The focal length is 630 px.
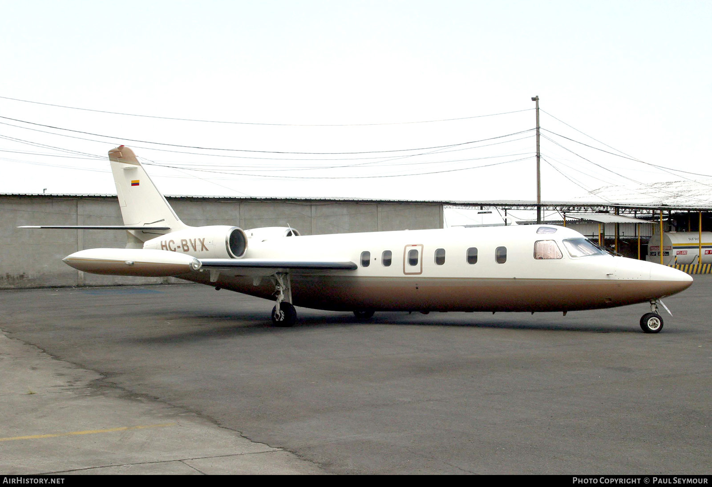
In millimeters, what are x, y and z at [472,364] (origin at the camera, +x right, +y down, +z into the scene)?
(2176, 2259, 11789)

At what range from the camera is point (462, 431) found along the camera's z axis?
23.8ft

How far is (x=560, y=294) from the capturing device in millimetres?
16016

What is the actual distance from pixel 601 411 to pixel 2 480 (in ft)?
22.2

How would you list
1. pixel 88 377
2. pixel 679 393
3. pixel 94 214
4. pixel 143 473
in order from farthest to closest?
pixel 94 214 > pixel 88 377 > pixel 679 393 > pixel 143 473

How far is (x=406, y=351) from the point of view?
13.5m

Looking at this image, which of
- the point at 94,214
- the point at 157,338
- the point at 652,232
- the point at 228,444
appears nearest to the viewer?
the point at 228,444

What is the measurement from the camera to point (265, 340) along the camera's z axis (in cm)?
1586

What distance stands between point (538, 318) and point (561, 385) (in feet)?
33.0

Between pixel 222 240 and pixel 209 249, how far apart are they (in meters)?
0.54

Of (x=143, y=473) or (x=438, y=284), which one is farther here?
(x=438, y=284)

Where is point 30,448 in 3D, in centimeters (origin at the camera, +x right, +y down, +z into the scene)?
(-345, 217, 668)

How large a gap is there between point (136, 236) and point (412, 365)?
13.7 m

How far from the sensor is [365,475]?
18.8 ft

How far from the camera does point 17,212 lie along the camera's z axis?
37.8 metres

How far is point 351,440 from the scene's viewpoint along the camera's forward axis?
6.95m

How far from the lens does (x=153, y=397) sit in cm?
954

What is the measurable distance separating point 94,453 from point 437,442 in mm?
3593

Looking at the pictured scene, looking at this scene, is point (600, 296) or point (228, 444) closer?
point (228, 444)

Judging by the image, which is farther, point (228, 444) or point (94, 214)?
point (94, 214)

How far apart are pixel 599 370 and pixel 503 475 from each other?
604 cm

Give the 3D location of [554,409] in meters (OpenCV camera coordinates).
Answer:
(2.59, 2.17, 8.23)

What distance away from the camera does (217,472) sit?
5.76 m
